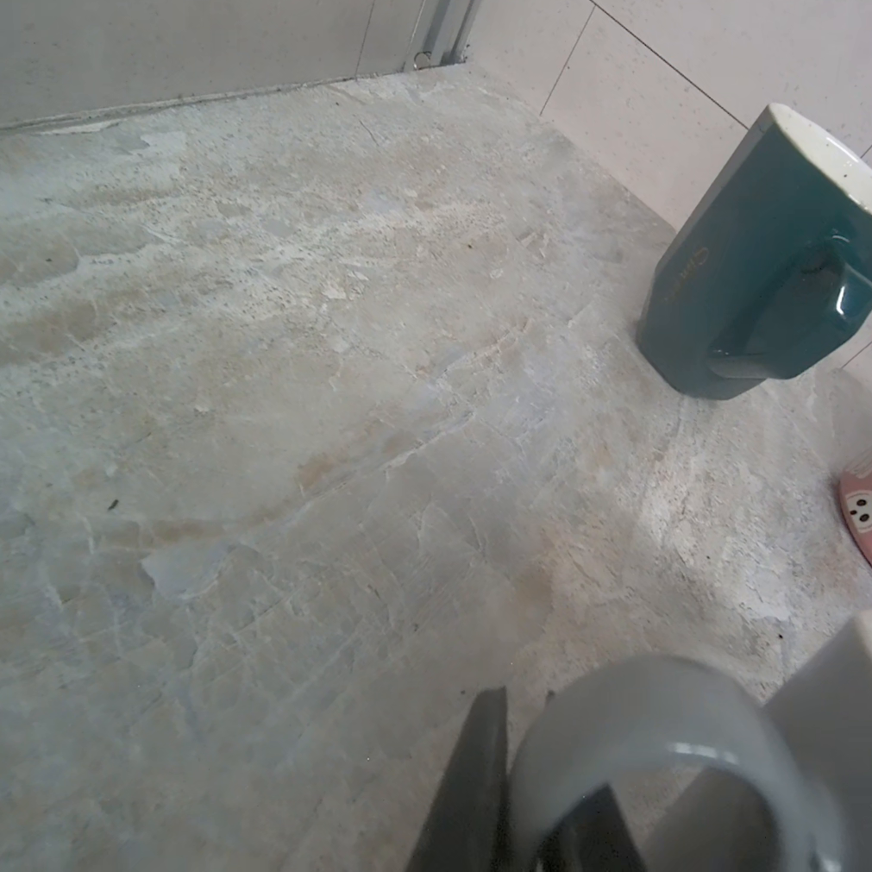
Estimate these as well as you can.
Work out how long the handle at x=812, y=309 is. 6cm.
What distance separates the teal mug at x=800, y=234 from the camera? 22cm.
